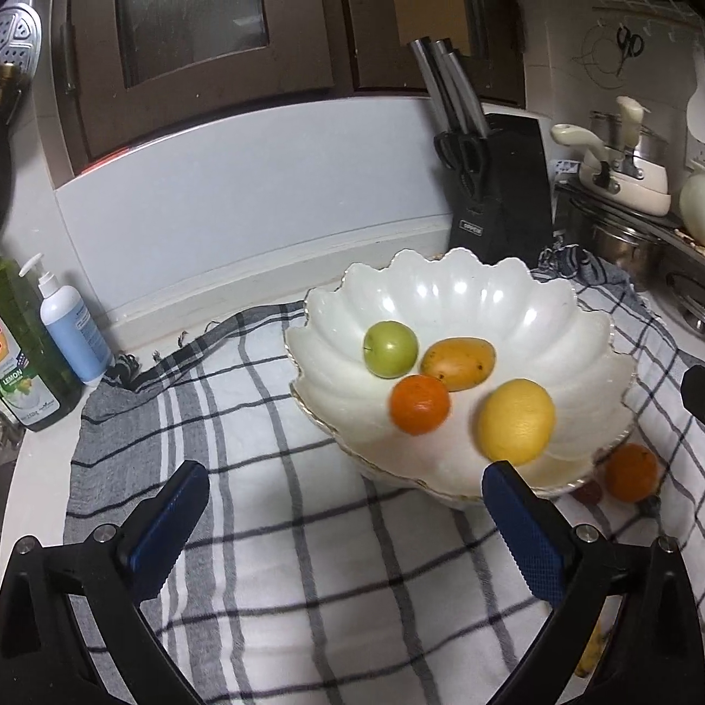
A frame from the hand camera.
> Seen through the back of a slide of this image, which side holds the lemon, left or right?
left
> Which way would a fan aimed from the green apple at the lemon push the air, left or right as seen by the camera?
right
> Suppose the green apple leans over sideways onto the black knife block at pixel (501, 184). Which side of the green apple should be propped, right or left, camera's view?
right
